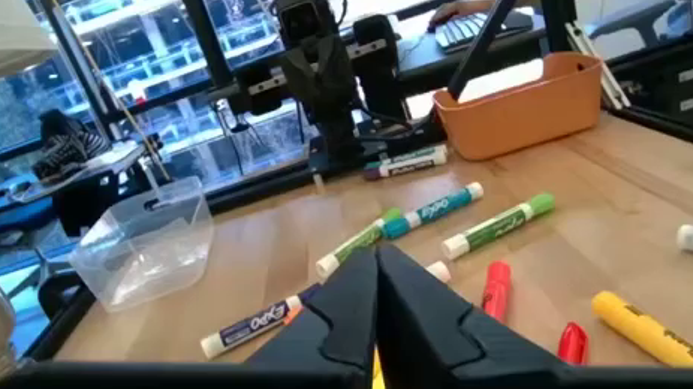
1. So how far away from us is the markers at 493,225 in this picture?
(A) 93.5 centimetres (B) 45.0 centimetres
B
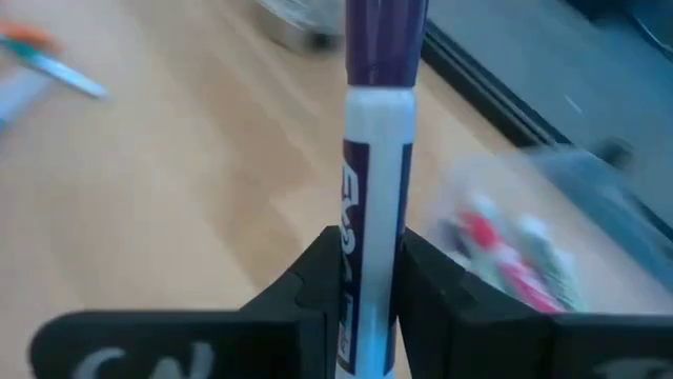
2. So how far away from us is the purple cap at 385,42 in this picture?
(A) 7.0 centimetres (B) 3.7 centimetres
A
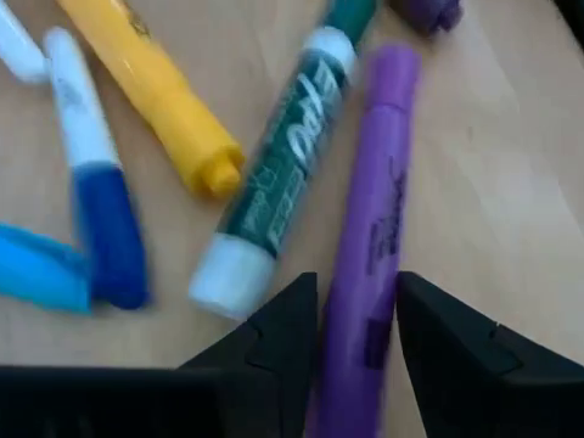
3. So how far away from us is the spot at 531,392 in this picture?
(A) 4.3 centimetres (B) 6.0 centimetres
A
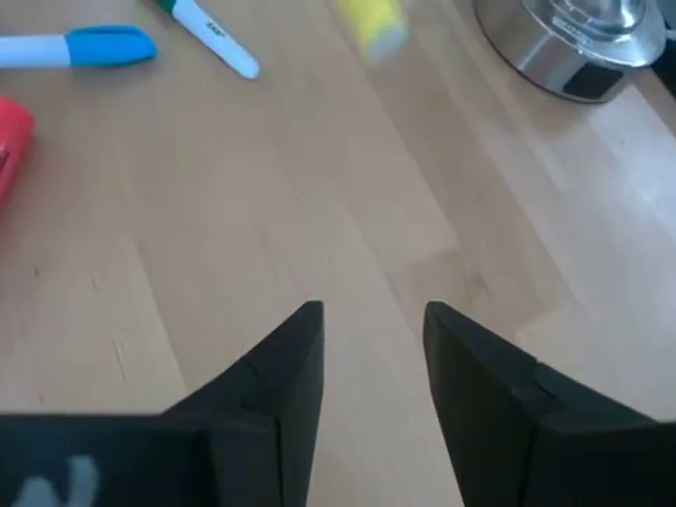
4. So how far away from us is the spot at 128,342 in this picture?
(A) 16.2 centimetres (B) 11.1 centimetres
A
